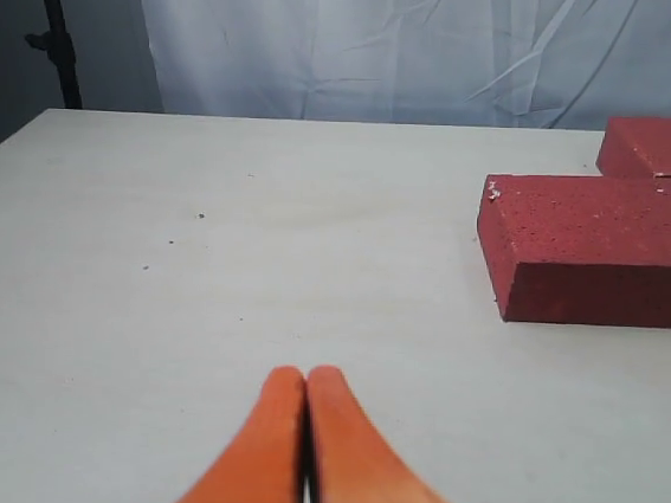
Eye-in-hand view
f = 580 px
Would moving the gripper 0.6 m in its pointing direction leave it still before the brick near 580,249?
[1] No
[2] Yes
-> [1] No
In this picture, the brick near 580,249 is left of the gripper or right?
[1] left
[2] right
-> [2] right
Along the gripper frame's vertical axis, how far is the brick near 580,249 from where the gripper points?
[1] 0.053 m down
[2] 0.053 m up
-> [1] 0.053 m down
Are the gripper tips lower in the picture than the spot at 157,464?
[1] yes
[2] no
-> [2] no
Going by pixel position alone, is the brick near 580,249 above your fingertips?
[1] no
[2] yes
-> [2] yes
